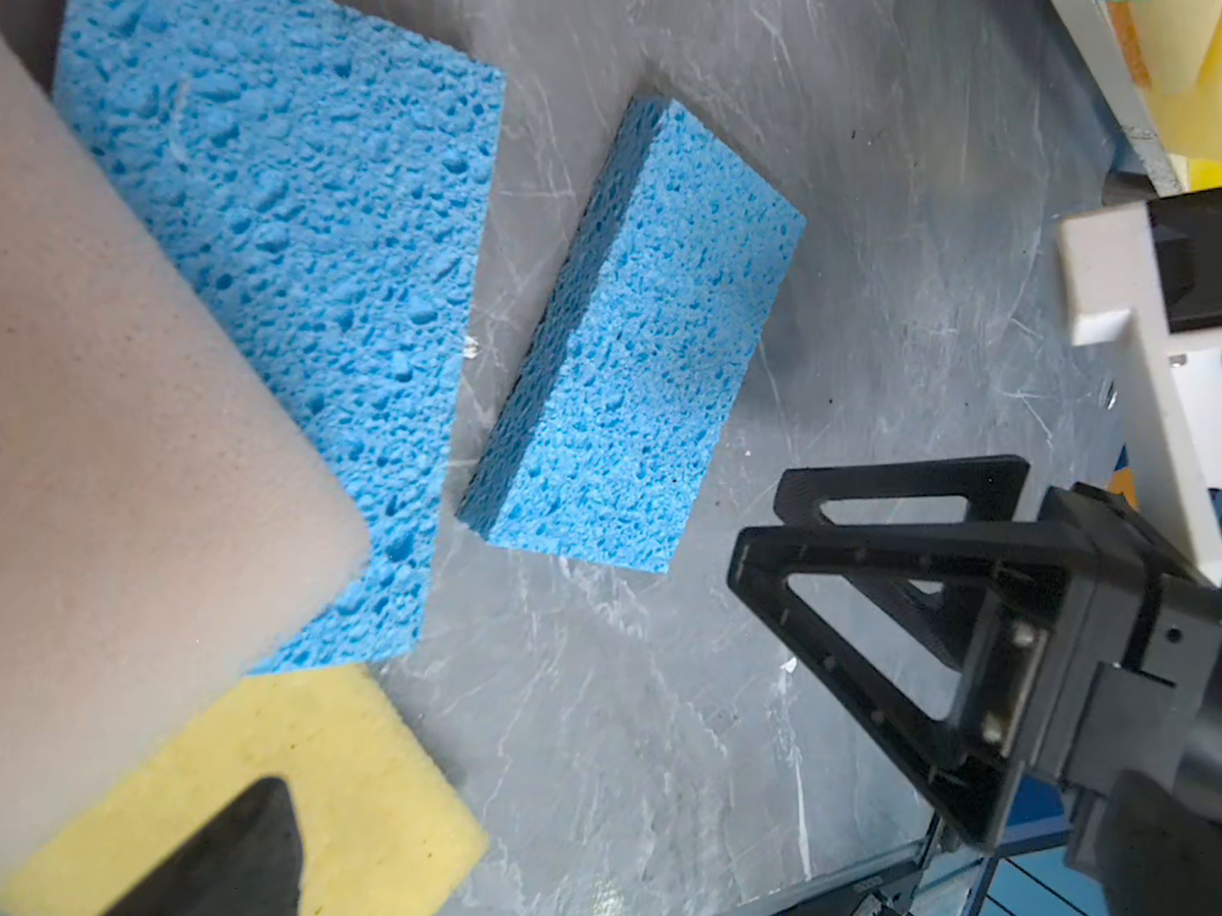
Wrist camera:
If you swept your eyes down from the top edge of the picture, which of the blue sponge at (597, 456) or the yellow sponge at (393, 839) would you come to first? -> the blue sponge
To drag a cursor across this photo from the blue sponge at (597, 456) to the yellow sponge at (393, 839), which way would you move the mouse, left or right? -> left
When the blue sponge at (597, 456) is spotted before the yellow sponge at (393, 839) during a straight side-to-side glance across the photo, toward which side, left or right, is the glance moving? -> left
